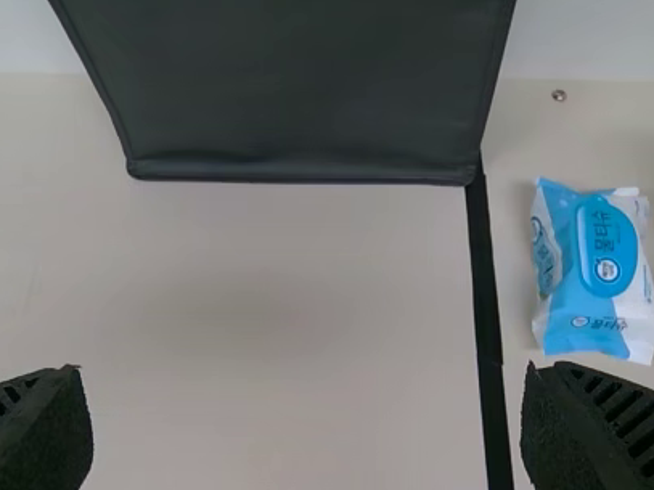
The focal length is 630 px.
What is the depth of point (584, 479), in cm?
8.7
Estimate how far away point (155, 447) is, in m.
0.44
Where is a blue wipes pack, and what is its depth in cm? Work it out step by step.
Position in the image: (598, 298)
Opposite edges: (595, 192), (598, 351)
Apparent span = √((598 − 595)² + (351 − 192)²) = 159 px
Real span ≈ 11.9 cm
Distance = focal length × real span ÷ apparent span = 630 × 11.9 ÷ 159 = 47.2 cm
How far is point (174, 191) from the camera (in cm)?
53.4
